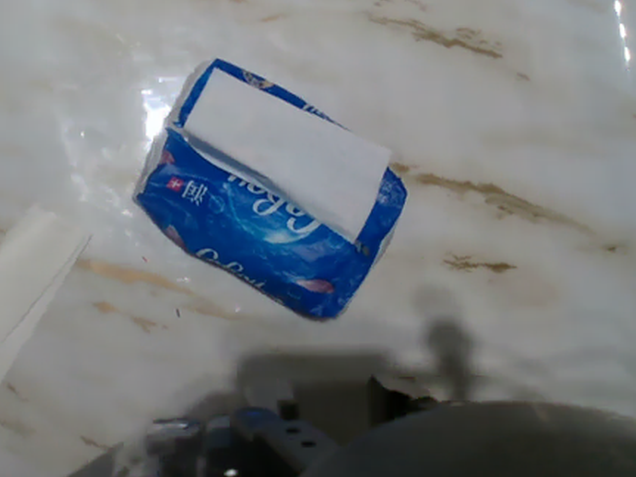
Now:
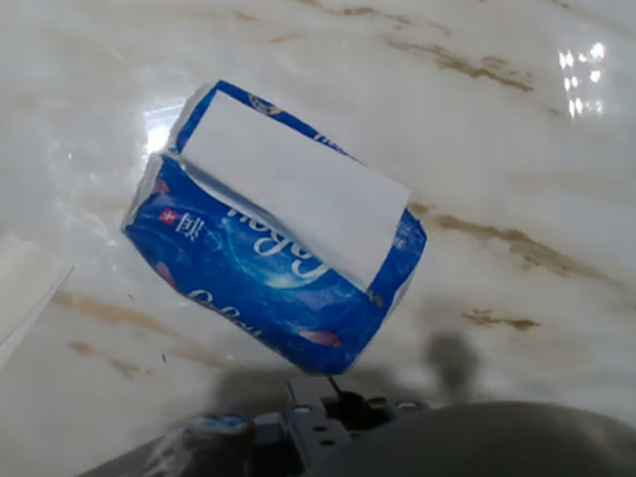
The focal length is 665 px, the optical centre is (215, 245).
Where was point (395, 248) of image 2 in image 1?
[378, 203]
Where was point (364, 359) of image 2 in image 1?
[355, 304]
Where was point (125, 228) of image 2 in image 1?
[137, 197]
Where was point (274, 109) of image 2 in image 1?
[266, 83]
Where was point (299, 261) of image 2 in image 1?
[294, 218]
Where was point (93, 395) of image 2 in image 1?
[115, 348]
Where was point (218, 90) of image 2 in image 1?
[215, 68]
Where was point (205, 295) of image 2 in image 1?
[211, 253]
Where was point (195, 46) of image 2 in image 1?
[191, 28]
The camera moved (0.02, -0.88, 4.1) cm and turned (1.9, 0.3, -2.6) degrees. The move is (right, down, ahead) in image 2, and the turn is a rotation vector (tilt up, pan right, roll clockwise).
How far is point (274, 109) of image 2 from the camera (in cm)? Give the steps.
Same point in image 1: (266, 83)
Lens distortion: small
Corrected for the turn = (266, 83) rotated by (-1.9, -0.3, 2.6) degrees = (269, 109)
Shift in x = 269 − 274 = -5 px, too small to triangulate
Estimated depth ≈ 36.1 cm
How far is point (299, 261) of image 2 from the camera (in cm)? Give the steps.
Same point in image 1: (294, 218)
Lens distortion: small
Corrected for the turn = (294, 218) rotated by (-1.9, -0.3, 2.6) degrees = (291, 244)
Shift in y = 244 − 261 = -17 px
Pixels from centre = 244 − 245 = -1 px
Depth = (focal length × move down − pixels from centre × move ahead) / shift = (665 × (-0.88) − (-1) × 4.1) / (-17) = (-585.2 − (-4.1)) / (-17) = -581.1 / (-17) = 34.2 cm
